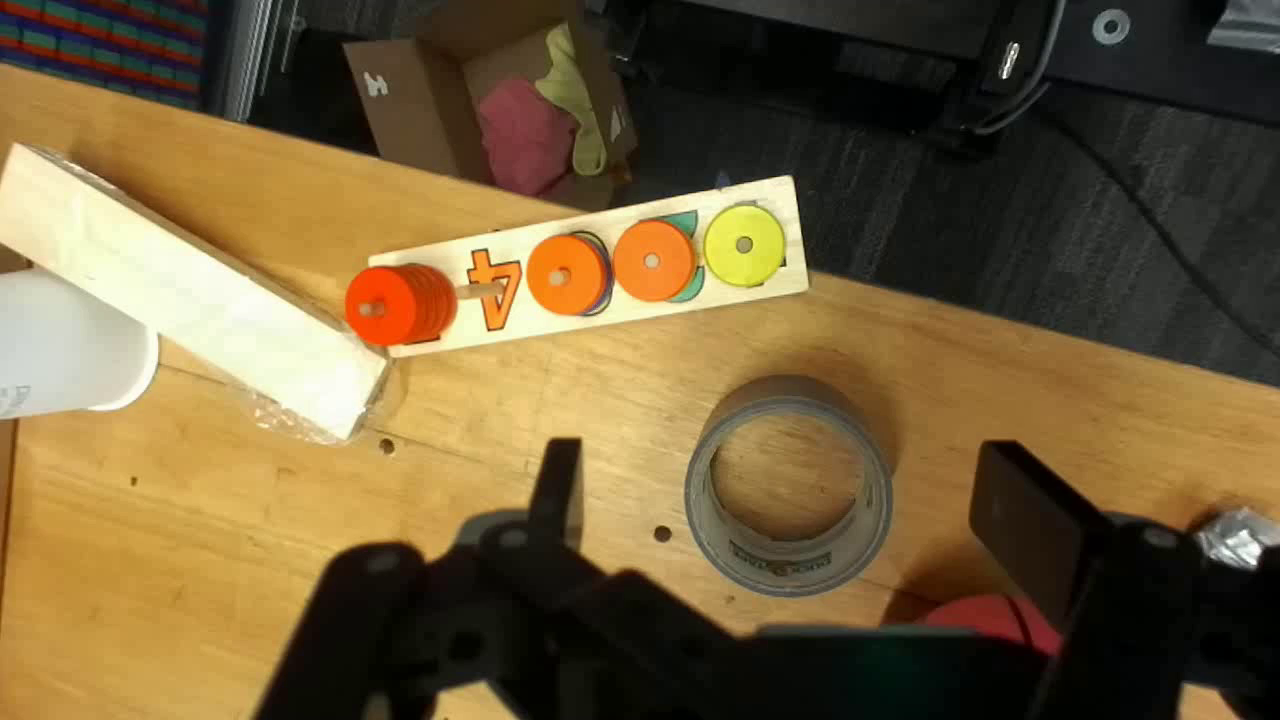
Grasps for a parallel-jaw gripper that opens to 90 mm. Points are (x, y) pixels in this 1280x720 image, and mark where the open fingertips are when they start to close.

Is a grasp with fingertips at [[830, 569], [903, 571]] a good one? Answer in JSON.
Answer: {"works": false, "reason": "finger_hits_object"}

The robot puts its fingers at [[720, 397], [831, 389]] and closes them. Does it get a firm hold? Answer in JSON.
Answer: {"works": false, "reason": "too_narrow"}

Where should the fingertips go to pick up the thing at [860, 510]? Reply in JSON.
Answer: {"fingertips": [[647, 433], [780, 440]]}

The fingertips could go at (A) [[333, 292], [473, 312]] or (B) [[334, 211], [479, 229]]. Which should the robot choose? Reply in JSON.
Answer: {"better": "A", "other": "misses"}

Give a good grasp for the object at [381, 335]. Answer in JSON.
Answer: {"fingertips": [[379, 241], [432, 359]]}

